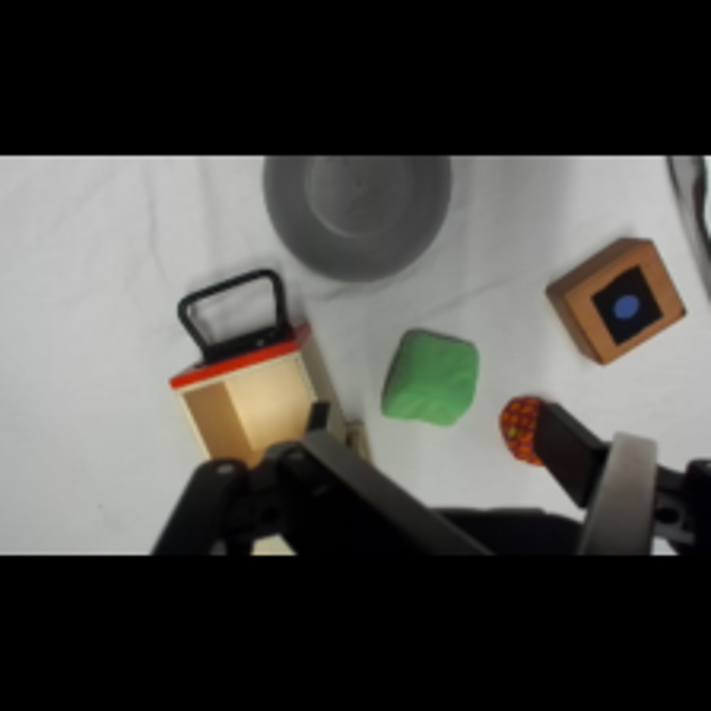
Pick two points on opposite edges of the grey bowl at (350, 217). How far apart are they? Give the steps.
True size ≈ 15.2 cm
Edges: (271, 219), (445, 219)
Apparent size = 445 − 271 = 174 px
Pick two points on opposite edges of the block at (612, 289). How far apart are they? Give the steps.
True size ≈ 9.3 cm
Edges: (594, 259), (643, 341)
Apparent size = √((643 − 594)² + (341 − 259)²) = 96 px
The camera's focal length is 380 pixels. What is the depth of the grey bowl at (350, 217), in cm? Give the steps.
Depth = focal length × true size / apparent size = 380 × 15.2 / 174 = 33.2 cm
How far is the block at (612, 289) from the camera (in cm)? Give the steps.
Depth = focal length × true size / apparent size = 380 × 9.3 / 96 = 36.8 cm
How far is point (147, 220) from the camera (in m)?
0.36
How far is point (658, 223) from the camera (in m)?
0.37
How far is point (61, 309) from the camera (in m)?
0.39
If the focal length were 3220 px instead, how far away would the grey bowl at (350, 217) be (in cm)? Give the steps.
Depth = focal length × true size / apparent size = 3220 × 15.2 / 174 = 281.3 cm
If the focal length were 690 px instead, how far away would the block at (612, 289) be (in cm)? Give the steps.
Depth = focal length × true size / apparent size = 690 × 9.3 / 96 = 66.8 cm
